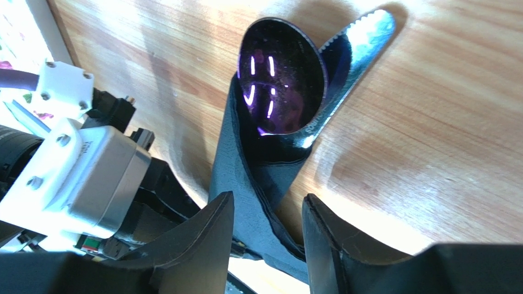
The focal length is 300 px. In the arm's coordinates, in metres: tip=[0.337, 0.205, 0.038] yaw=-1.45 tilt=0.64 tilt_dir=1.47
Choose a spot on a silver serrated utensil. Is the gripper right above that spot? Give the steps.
Silver serrated utensil: pixel (361, 35)
Where the gripper would land: (287, 174)
Offset right in the image ~ 0.027 m
Offset up in the image ~ 0.079 m
Image right, in the arm's axes = (cos(yaw), sin(yaw)) = (cos(-1.45), sin(-1.45)) = (0.121, -0.993)
Image up, in the arm's axes = (-sin(yaw), cos(yaw)) = (0.993, 0.121)
Move = offset right * image right + offset up * image up = 0.027 * (0.121, -0.993) + 0.079 * (0.993, 0.121) = (0.082, -0.017) m
Goal = tip + move = (0.337, 0.205) + (0.082, -0.017) = (0.419, 0.188) m
Length of the move = sqrt(0.082**2 + (-0.017)**2) = 0.084 m
Lined up (within 0.02 m)? 0.084 >= 0.02, so no
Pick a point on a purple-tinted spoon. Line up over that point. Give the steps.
Purple-tinted spoon: pixel (281, 75)
Where the gripper would land: (287, 174)
Offset right in the image ~ -0.002 m
Offset up in the image ~ 0.060 m
Image right, in the arm's axes = (cos(yaw), sin(yaw)) = (cos(-1.45), sin(-1.45)) = (0.121, -0.993)
Image up, in the arm's axes = (-sin(yaw), cos(yaw)) = (0.993, 0.121)
Move = offset right * image right + offset up * image up = -0.002 * (0.121, -0.993) + 0.060 * (0.993, 0.121) = (0.059, 0.009) m
Goal = tip + move = (0.337, 0.205) + (0.059, 0.009) = (0.396, 0.214) m
Length of the move = sqrt(0.059**2 + 0.009**2) = 0.060 m
Lined up before the move (within 0.02 m)? 0.060 >= 0.02, so no
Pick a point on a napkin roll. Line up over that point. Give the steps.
Napkin roll: pixel (250, 175)
Where the gripper would land: (287, 174)
Offset right in the image ~ -0.022 m
Offset up in the image ~ -0.007 m
Image right, in the arm's axes = (cos(yaw), sin(yaw)) = (cos(-1.45), sin(-1.45)) = (0.121, -0.993)
Image up, in the arm's axes = (-sin(yaw), cos(yaw)) = (0.993, 0.121)
Move = offset right * image right + offset up * image up = -0.022 * (0.121, -0.993) + (-0.007) * (0.993, 0.121) = (-0.010, 0.021) m
Goal = tip + move = (0.337, 0.205) + (-0.010, 0.021) = (0.327, 0.226) m
Length of the move = sqrt((-0.010)**2 + 0.021**2) = 0.023 m
Lined up before the move (within 0.02 m)? 0.023 >= 0.02, so no
